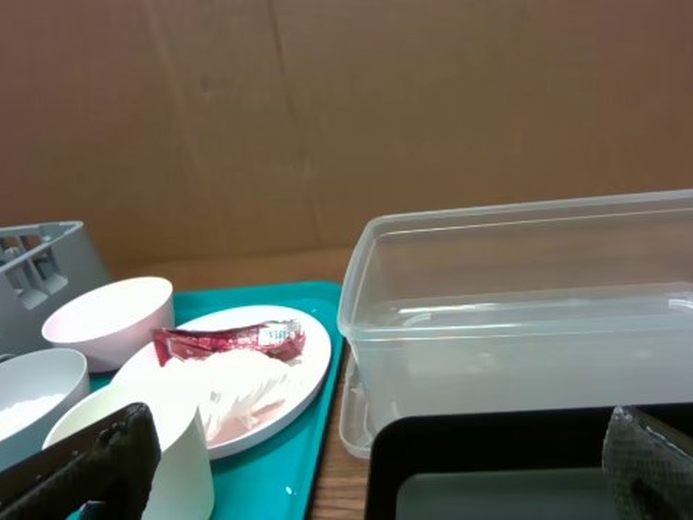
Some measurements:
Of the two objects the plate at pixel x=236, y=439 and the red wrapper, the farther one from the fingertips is the red wrapper.
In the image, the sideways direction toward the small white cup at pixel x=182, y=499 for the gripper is left.
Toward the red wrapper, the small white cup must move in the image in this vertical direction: up.
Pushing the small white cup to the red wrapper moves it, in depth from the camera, farther
